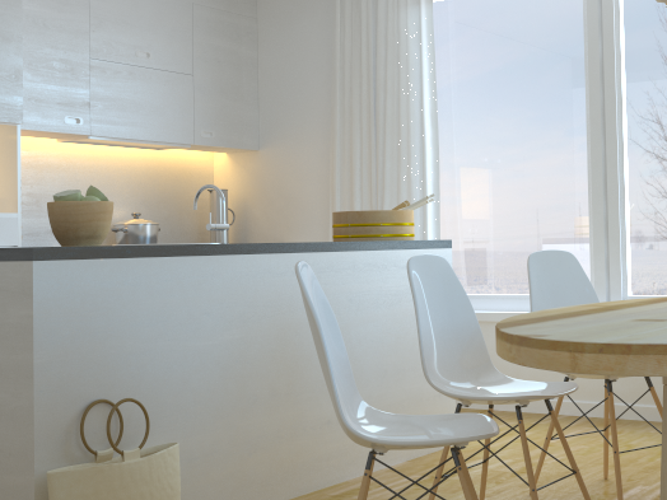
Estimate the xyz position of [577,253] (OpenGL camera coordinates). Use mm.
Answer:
(1324, -21, -6056)

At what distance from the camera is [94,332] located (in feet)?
11.4

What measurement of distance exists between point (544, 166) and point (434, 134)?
26.6 inches

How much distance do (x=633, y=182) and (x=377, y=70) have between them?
1662 mm

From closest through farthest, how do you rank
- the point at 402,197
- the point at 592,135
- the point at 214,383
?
the point at 214,383, the point at 592,135, the point at 402,197

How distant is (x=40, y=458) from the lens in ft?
10.9

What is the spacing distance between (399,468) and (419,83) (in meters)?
2.59

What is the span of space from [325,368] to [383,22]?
165 inches

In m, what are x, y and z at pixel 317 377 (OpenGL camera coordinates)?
(-0.06, -0.49, -4.38)

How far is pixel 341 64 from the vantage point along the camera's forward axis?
22.2 feet

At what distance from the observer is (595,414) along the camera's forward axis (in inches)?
233

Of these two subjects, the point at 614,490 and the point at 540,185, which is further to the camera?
the point at 540,185

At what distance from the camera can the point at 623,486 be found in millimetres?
4250

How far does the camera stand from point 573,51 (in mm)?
6046

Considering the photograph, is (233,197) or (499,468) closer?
(499,468)

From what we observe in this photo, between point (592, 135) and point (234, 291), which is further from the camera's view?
point (592, 135)

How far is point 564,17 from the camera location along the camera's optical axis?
6071 mm

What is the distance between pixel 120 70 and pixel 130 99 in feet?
0.56

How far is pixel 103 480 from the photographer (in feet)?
10.9

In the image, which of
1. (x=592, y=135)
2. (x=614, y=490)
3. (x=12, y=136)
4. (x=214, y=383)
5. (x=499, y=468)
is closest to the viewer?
(x=214, y=383)

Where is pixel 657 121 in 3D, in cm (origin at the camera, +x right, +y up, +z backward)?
(169, 67, -577)

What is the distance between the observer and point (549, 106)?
614 centimetres

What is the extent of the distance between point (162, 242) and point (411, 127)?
176cm
